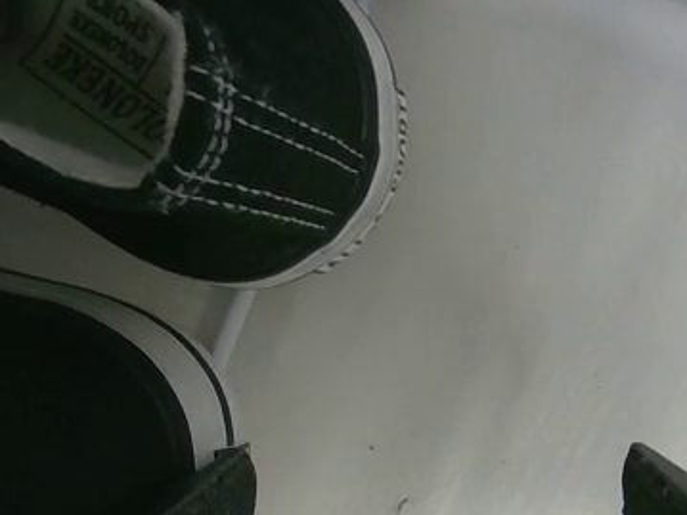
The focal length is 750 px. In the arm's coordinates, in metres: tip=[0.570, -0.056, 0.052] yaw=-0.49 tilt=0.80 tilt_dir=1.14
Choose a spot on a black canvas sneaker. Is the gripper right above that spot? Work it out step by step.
Black canvas sneaker: pixel (257, 144)
Spot straight below the gripper: (440, 433)
Gap right in the picture: about -0.017 m
Gap up in the picture: about 0.052 m
Picture right, in the arm's axes = (cos(yaw), sin(yaw)) = (cos(-0.49), sin(-0.49)) = (0.882, -0.471)
Picture up, in the arm's axes = (-sin(yaw), cos(yaw)) = (0.471, 0.882)
Move = gap right * picture right + gap up * picture up = -0.017 * (0.882, -0.471) + 0.052 * (0.471, 0.882) = (0.009, 0.054) m
Goal = tip + move = (0.570, -0.056) + (0.009, 0.054) = (0.579, -0.002) m
Distance to move = sqrt(0.009^2 + 0.054^2) = 0.055 m
Lined up (within 0.02 m)? 0.055 >= 0.02, so no
